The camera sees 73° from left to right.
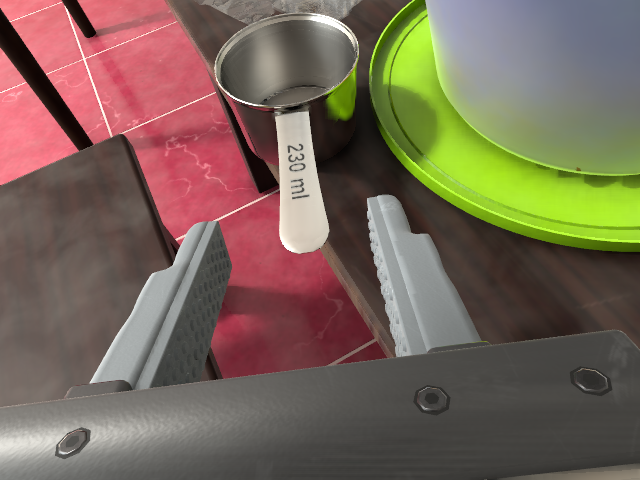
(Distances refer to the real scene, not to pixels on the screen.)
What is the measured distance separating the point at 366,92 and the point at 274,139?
0.09 meters

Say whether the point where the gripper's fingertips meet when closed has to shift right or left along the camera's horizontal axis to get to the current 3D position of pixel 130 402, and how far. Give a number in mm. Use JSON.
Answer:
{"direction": "left", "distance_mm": 21}

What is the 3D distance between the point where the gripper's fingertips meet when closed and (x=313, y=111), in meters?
0.10

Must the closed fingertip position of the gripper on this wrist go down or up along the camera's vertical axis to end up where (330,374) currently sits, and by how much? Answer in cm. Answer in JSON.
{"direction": "down", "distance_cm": 2.2}

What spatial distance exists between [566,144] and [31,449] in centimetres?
22.6

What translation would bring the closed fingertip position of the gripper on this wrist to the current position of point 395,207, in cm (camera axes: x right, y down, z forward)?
(3.2, -0.8, -1.7)

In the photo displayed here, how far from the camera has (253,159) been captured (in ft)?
2.13

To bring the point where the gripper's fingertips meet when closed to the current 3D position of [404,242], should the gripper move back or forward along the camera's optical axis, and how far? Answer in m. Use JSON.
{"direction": "back", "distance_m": 0.037}

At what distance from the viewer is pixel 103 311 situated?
317mm

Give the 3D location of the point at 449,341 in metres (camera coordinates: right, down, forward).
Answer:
(0.025, 0.020, 0.083)

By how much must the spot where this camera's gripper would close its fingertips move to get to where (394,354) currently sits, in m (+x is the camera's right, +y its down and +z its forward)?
(0.042, 0.055, 0.044)

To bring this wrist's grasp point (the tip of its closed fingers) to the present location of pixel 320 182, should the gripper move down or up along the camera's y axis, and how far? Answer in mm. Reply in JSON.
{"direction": "up", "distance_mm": 31}

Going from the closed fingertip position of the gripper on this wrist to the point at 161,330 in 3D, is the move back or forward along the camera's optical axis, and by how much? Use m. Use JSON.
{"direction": "back", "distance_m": 0.052}

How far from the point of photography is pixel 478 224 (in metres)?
0.23

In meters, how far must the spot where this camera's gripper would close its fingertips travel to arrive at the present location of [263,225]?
0.54

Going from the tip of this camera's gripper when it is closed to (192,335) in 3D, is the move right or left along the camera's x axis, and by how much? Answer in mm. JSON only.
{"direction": "left", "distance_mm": 25}

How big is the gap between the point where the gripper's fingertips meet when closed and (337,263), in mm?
75

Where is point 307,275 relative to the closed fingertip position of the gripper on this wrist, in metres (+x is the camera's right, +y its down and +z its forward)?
(-0.010, 0.054, 0.476)

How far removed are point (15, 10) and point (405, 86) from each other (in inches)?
52.31

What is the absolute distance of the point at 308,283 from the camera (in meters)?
0.62
